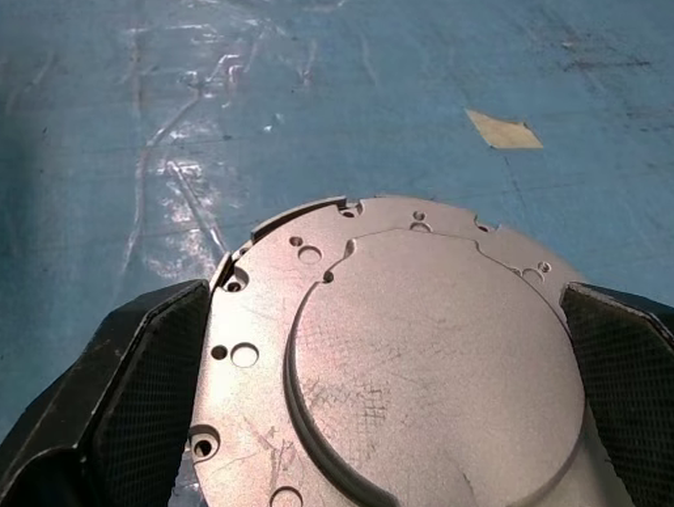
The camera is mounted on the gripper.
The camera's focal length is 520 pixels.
<question>Is the distance from the camera to the spot at (268, 224) greater than the distance to the spot at (517, 452)?</question>
<answer>yes</answer>
<question>Estimate how far from the lens the spot at (265, 464) is. Report lengths in meters.</question>
<answer>0.078 m</answer>
<question>what is distance of the spot at (181, 119) to the camera
Report lengths in meters.</question>
<answer>0.211 m</answer>
<question>Guess how far the spot at (391, 370) is from the lens. Report lengths in meters.</question>
<answer>0.086 m</answer>
<question>Depth reading at the spot at (32, 443)? Report lengths in meters.</question>
<answer>0.056 m</answer>
<question>Camera-to-spot at (656, 240) range? Report lengths in meters.</question>
<answer>0.193 m</answer>
